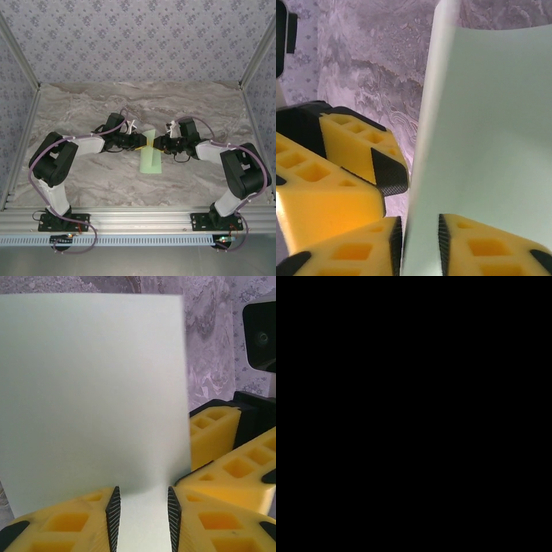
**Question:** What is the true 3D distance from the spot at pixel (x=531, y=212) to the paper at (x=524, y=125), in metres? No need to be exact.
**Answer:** 0.05 m

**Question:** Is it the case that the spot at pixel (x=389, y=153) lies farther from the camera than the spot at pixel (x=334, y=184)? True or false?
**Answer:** true

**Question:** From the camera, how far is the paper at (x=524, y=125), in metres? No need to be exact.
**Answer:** 0.13 m

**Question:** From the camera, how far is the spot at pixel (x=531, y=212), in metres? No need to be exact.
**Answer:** 0.13 m

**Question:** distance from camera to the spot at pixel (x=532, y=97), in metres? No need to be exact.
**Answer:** 0.12 m

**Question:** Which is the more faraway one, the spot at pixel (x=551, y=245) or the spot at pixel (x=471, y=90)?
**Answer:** the spot at pixel (x=471, y=90)

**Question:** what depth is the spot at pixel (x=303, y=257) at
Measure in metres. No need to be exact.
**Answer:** 0.06 m

